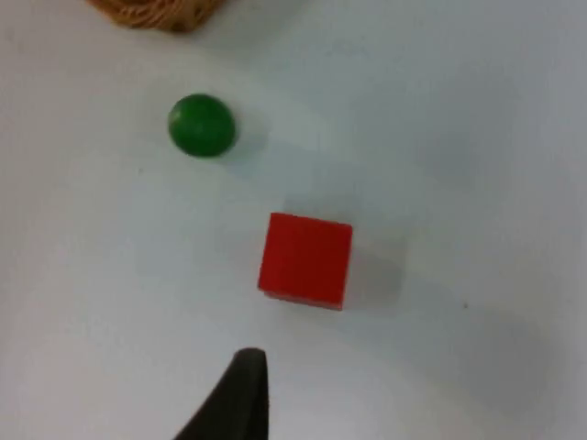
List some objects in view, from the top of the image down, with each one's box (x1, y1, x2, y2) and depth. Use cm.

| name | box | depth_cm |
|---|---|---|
| green ball | [168, 94, 236, 157] | 36.2 |
| red cube | [259, 213, 352, 310] | 32.1 |

